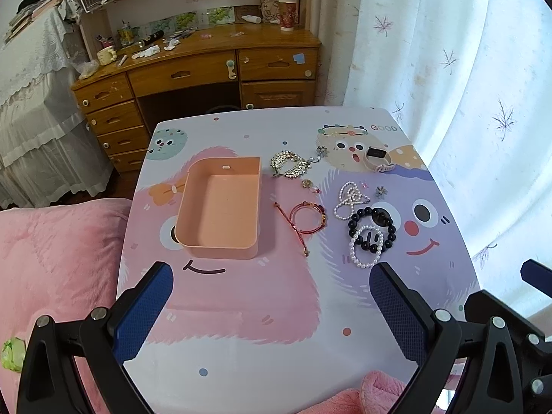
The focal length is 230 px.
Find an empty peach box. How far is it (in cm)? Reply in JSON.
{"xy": [221, 206], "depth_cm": 41.1}
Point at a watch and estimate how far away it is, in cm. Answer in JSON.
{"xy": [376, 160], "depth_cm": 47.8}
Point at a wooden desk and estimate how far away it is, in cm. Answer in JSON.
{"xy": [209, 66], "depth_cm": 82.8}
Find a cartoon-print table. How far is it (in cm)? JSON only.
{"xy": [262, 305], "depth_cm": 31.3}
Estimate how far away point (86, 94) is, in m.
0.785
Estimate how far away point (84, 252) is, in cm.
48.5
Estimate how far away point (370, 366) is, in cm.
25.0
